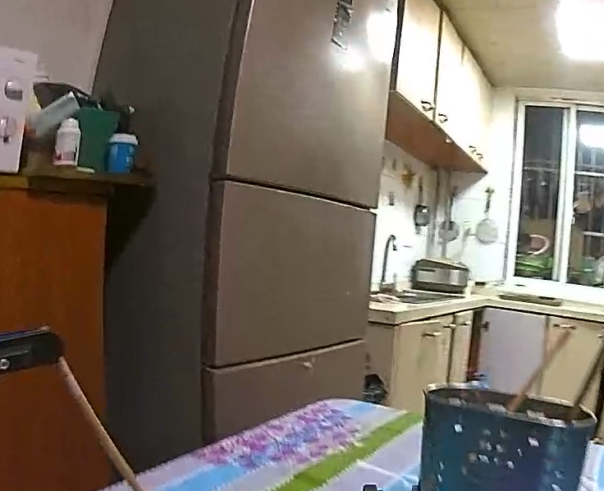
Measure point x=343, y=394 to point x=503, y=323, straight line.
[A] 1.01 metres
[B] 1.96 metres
B
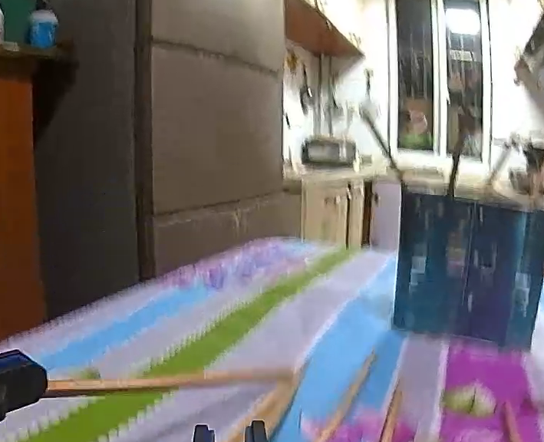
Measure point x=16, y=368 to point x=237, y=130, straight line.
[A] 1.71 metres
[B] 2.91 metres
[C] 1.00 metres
C
